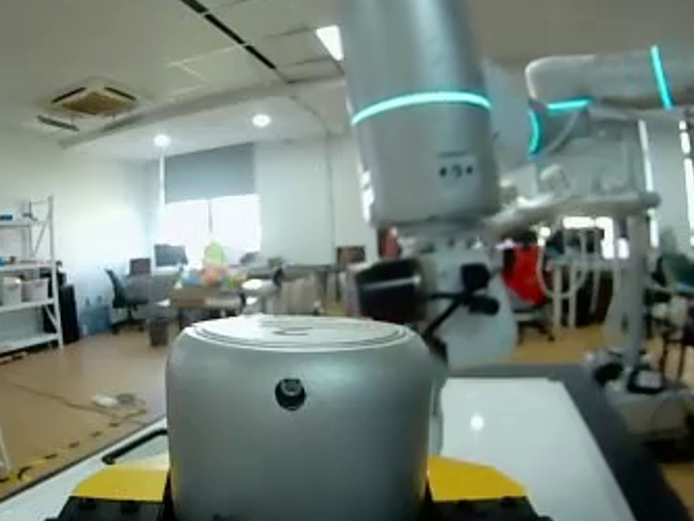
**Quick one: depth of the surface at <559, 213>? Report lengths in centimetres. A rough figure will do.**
It's about 157 centimetres away.

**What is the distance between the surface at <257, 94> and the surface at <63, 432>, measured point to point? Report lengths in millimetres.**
3425 millimetres or so.

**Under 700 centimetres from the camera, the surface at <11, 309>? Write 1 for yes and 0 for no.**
1

